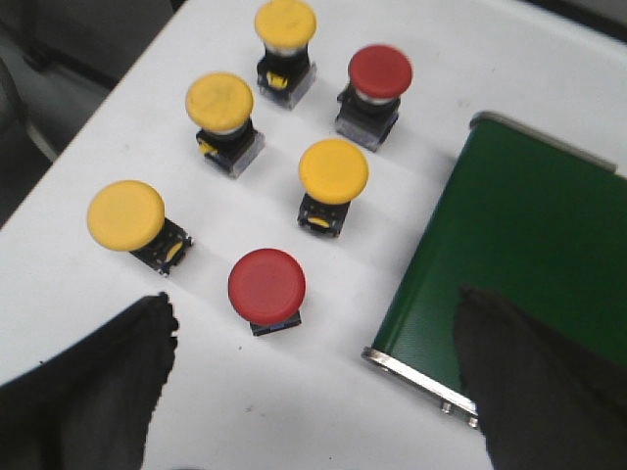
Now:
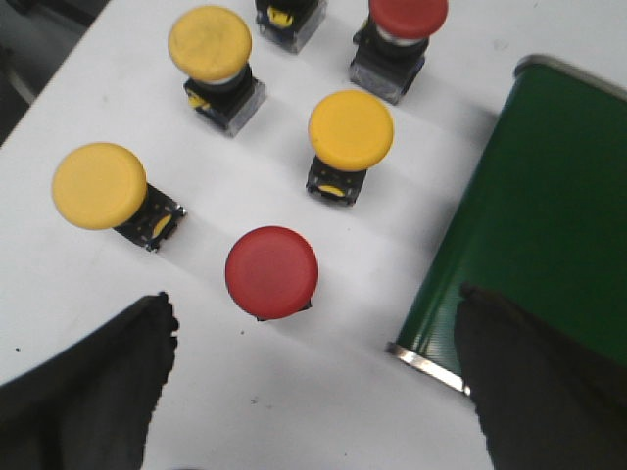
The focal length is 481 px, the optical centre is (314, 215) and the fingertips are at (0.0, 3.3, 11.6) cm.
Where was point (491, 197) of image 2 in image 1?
[447, 224]
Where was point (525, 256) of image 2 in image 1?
[477, 274]
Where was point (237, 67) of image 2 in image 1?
[241, 120]
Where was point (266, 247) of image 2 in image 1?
[263, 264]
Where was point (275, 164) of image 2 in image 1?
[271, 202]
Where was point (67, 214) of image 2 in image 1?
[97, 237]
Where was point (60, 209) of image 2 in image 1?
[92, 232]
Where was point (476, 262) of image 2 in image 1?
[437, 279]
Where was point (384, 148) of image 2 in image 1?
[361, 184]
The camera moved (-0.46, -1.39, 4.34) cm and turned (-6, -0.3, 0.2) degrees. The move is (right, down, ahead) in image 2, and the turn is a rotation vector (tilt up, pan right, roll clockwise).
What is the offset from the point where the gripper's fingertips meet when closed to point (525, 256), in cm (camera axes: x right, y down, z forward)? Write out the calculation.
Match in image 1: (477, 274)
Lens distortion: small
With the camera's turn undone = (477, 274) rotated by (6, 0.3, -0.2) degrees = (479, 223)
Parallax in x = 479 - 525 = -46 px
Pixels from centre = 479 - 314 = 165 px
Depth = (focal length × move right - pixels from centre × move ahead) / parallax = (481 × (-0.46) - 165 × 4.34) / (-46) = (-221.26 - 716.1) / (-46) = -937.36 / (-46) = 20.4 cm
Right of the camera = (x - centre x) × depth / focal length = (525 - 314) × 20.4 / 481 = 8.9 cm
Down from the camera = (y - centre y) × depth / focal length = (256 - 215) × 20.4 / 481 = 1.7 cm
From the fingertips = (right, down, depth) - fingertips = (8.9, 1.7, 20.4) - (0.0, 3.3, 11.6) = (8.9, -1.6, 8.8) cm
Between the fingers? no
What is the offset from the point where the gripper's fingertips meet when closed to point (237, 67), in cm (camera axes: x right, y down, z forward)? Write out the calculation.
Match in image 1: (241, 120)
Lens distortion: small
With the camera's turn undone = (241, 120) rotated by (6, 0.3, -0.2) degrees = (241, 67)
Parallax in x = 241 - 237 = 4 px, too small to triangulate
Depth ≈ 22.0 cm
Right of the camera = (x - centre x) × depth / focal length = (237 - 314) × 22.0 / 481 = -3.5 cm
Down from the camera = (y - centre y) × depth / focal length = (67 - 215) × 22.0 / 481 = -6.8 cm
From the fingertips = (right, down, depth) - fingertips = (-3.5, -6.8, 22.0) - (0.0, 3.3, 11.6) = (-3.5, -10.1, 10.4) cm
Between the fingers? no
